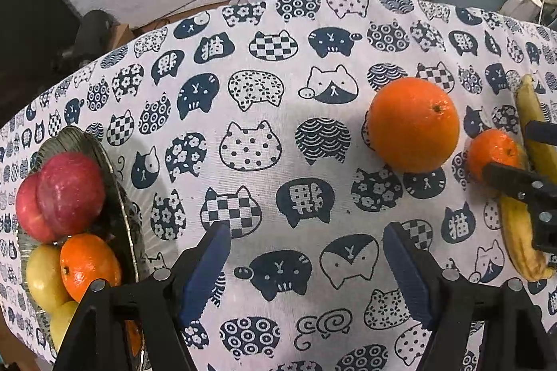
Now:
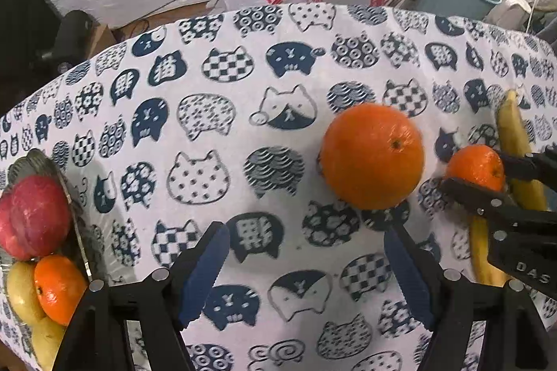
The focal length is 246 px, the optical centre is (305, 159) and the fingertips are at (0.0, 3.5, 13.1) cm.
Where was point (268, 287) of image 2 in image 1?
[320, 252]
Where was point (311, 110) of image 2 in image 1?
[353, 87]
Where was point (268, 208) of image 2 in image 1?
[319, 174]
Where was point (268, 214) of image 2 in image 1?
[318, 180]
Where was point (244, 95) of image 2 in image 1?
[291, 73]
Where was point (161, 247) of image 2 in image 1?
[211, 215]
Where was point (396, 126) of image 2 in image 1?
[435, 94]
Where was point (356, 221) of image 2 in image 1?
[399, 188]
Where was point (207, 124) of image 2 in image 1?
[259, 96]
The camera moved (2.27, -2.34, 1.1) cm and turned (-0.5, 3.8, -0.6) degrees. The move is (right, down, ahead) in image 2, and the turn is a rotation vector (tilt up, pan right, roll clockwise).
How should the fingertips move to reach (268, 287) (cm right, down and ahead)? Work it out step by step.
Match in image 1: (320, 252)
Lens distortion: too large to triangulate
Depth ≈ 14.5 cm
Right of the camera ≈ -2.4 cm
Down from the camera ≈ 8.4 cm
From the fingertips = (right, down, depth) − fingertips = (-2.4, 8.4, 14.5) − (0.0, 3.5, 13.1) = (-2.4, 4.9, 1.4) cm
Would the fingertips close on that exact spot? no
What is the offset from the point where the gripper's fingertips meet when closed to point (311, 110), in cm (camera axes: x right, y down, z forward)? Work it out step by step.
Match in image 1: (353, 87)
Lens distortion: too large to triangulate
Depth ≈ 18.4 cm
Right of the camera = (x − centre x) × depth ÷ focal length = (311 − 305) × 18.4 ÷ 246 = 0.4 cm
Down from the camera = (y − centre y) × depth ÷ focal length = (110 − 159) × 18.4 ÷ 246 = -3.7 cm
From the fingertips = (right, down, depth) − fingertips = (0.4, -3.7, 18.4) − (0.0, 3.5, 13.1) = (0.4, -7.2, 5.3) cm
Would the fingertips close on that exact spot? no
